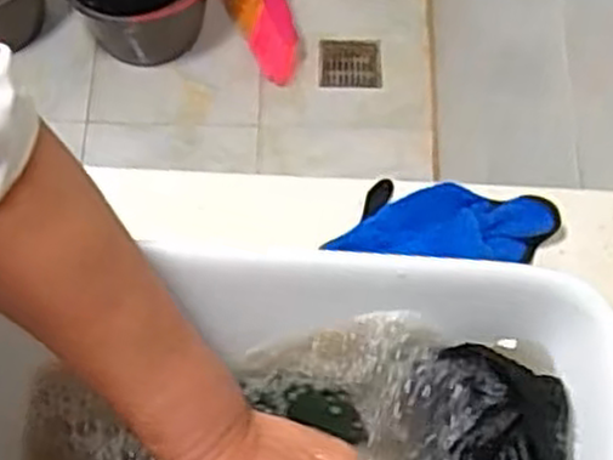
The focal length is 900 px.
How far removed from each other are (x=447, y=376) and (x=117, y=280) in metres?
0.190

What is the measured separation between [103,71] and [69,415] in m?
1.135

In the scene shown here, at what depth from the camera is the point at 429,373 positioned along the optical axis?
1.604 ft

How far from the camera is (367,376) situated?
0.491 metres

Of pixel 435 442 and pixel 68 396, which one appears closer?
pixel 435 442

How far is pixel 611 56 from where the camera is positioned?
0.858 m

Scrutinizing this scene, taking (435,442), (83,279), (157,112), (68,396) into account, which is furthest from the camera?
(157,112)

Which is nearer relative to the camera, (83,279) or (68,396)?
(83,279)

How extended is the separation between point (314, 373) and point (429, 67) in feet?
3.958

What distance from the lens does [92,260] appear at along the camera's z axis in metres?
0.395

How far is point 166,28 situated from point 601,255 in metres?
1.109

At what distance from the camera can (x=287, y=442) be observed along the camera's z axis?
46.5cm

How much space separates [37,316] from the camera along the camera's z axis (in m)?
0.400

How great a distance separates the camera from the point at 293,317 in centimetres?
50.1

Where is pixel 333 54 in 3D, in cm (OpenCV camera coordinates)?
(4.4, -31.3, 162.8)

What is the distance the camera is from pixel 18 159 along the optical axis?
0.358 m

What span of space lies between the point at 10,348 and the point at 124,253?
0.141 meters

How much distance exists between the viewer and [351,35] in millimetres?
1675

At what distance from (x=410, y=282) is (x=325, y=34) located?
4.017ft

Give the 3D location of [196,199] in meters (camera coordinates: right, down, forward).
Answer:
(-0.080, -0.022, 0.644)

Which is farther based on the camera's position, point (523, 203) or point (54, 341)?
point (523, 203)

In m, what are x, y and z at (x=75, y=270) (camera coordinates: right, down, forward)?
(-0.103, 0.018, 0.391)

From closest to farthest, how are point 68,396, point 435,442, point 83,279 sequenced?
point 83,279, point 435,442, point 68,396
